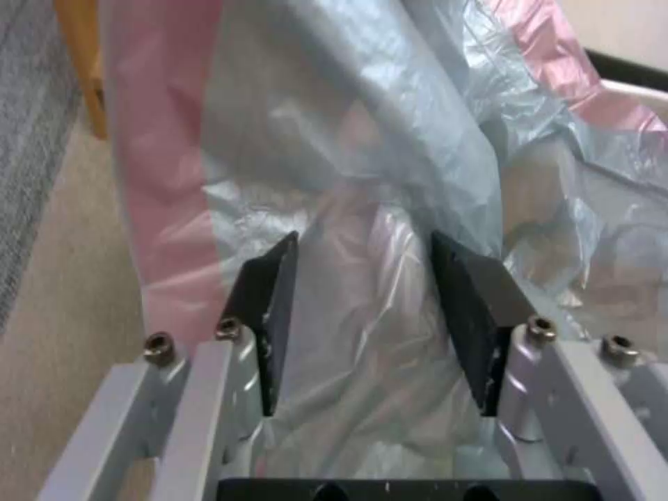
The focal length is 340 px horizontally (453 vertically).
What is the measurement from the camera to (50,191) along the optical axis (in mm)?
375

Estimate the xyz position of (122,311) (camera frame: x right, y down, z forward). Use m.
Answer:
(-0.220, 0.047, 0.348)

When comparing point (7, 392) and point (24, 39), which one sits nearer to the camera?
point (7, 392)

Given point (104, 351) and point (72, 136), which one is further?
point (72, 136)

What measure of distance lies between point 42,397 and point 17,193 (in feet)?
0.589

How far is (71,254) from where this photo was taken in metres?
0.356

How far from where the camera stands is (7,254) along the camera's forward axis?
340 millimetres

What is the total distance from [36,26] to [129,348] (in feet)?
1.265

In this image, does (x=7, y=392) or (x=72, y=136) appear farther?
(x=72, y=136)

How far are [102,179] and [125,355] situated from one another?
0.167 metres

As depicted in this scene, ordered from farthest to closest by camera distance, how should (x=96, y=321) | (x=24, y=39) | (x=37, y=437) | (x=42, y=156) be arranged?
(x=24, y=39)
(x=42, y=156)
(x=96, y=321)
(x=37, y=437)

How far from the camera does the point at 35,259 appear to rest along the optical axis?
345mm

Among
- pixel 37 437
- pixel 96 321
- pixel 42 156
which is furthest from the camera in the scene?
pixel 42 156

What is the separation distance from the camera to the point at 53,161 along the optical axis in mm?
390

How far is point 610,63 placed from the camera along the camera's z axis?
85.9 cm

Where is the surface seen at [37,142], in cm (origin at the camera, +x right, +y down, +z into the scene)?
(-35.0, -9.4, 39.4)

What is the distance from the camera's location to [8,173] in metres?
0.371

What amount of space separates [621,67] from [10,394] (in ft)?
4.041

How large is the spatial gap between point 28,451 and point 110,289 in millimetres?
121

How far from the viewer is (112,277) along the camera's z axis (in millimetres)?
357

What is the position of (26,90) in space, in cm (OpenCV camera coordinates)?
(-38.3, -14.8, 41.7)

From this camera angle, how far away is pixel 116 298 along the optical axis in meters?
0.351

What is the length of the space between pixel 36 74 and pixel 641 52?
124.1 cm
